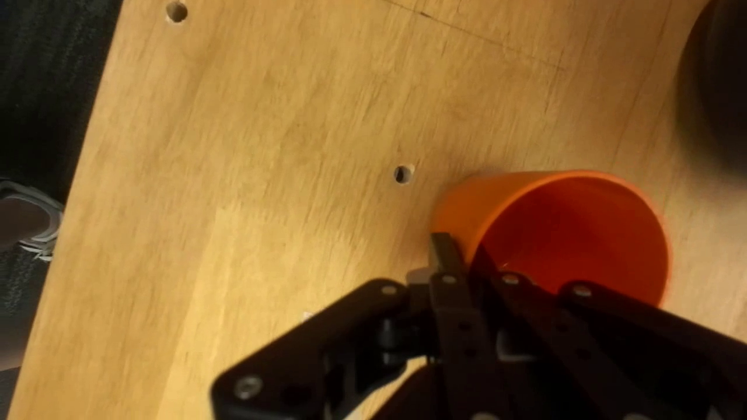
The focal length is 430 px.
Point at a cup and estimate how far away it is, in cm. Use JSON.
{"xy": [575, 221], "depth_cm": 19.8}
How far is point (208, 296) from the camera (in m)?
0.217
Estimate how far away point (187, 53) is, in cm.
20.4
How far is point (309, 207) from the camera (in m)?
0.219
